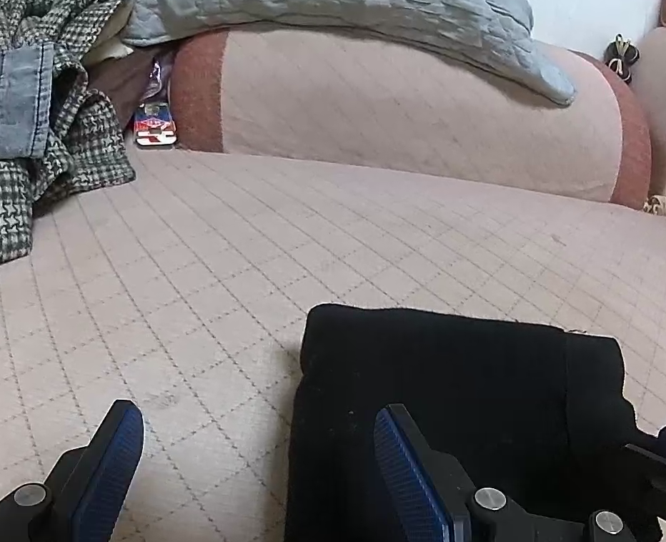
How far into the scene is the spot at pixel (446, 458), counting from the camera? I need it in centimetres.
9.1
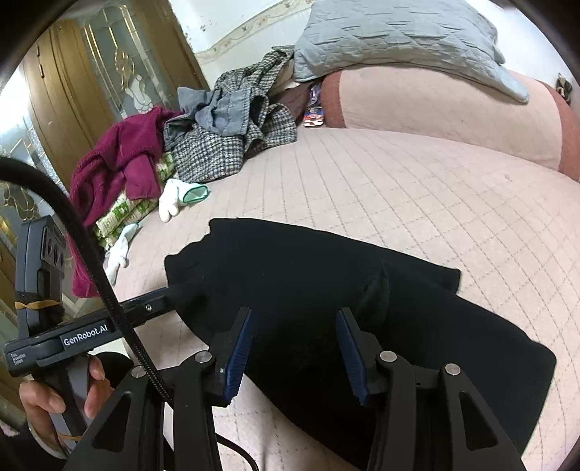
How far into the scene is the spot at pixel (426, 269), counting from the camera? I need it in centimetres.
15.3
